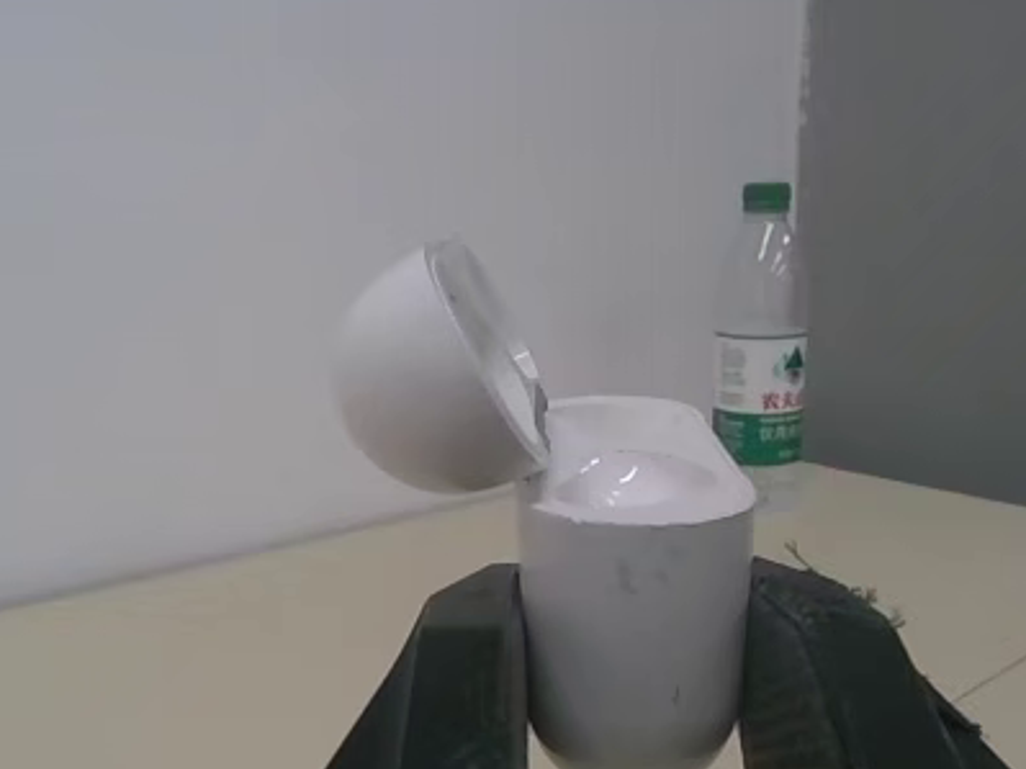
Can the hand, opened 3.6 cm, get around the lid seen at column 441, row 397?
Yes.

